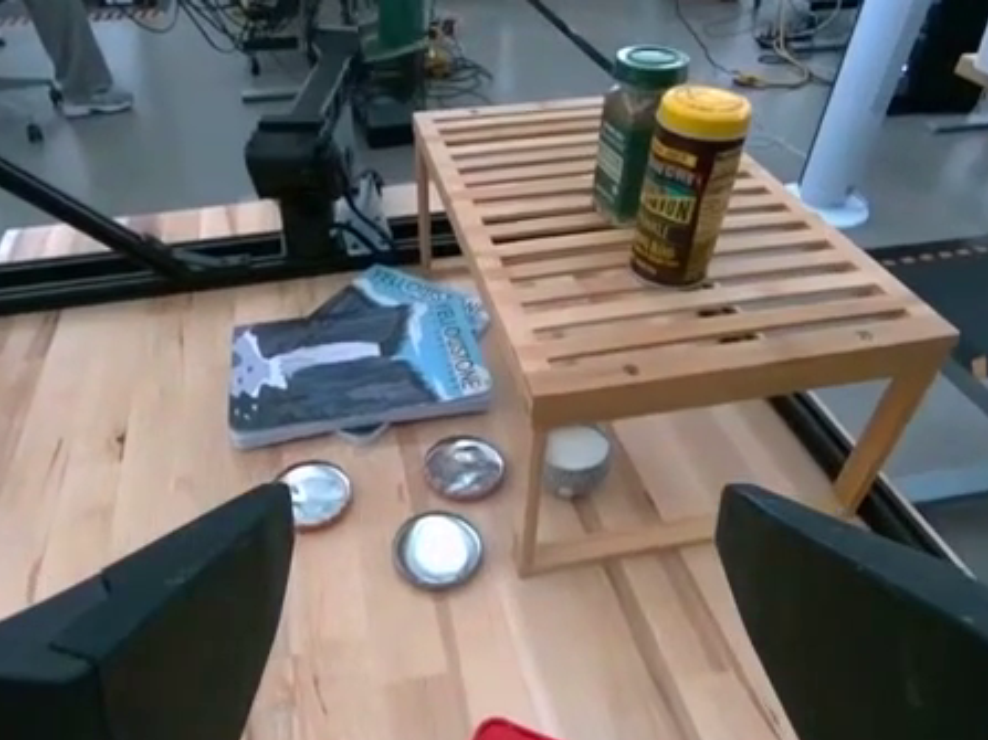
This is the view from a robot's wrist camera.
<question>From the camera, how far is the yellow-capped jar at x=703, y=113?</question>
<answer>The distance from the camera to the yellow-capped jar at x=703, y=113 is 37.4 cm.</answer>
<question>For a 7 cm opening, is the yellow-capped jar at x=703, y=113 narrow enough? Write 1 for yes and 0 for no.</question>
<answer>1</answer>
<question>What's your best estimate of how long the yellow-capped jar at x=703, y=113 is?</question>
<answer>In real life, the yellow-capped jar at x=703, y=113 is about 11.1 cm long.</answer>
